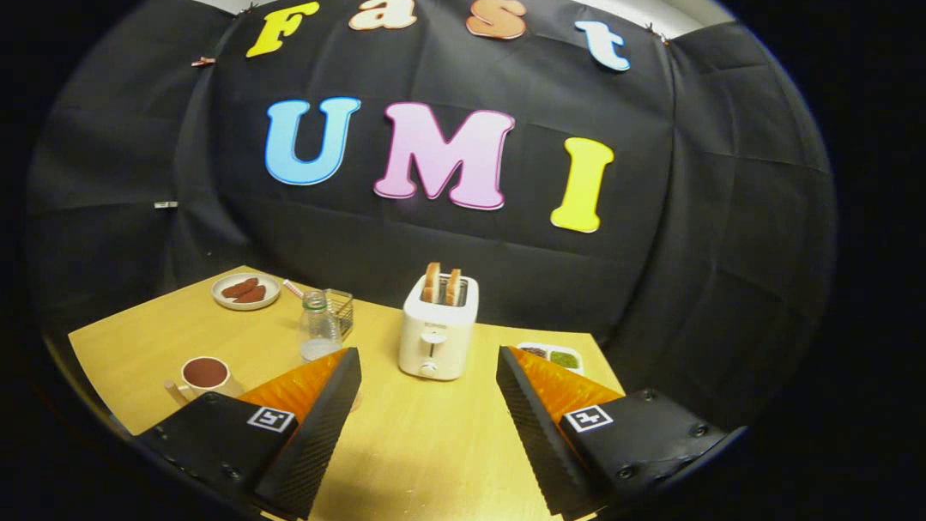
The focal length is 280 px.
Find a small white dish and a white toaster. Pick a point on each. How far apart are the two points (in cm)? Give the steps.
Small white dish: at (228, 281), depth ≈ 68.1 cm
White toaster: at (438, 326), depth ≈ 42.0 cm
Difference across the image ≈ 62.5 cm
Depth difference = 68.1 - 42.0 = 26.1 cm
Total distance = sqrt(difference across the image^2 + depth difference^2) = sqrt(62.5^2 + 26.1^2) = 67.7 cm
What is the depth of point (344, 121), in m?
0.74
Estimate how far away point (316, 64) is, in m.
0.71
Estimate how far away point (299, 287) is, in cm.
78.4
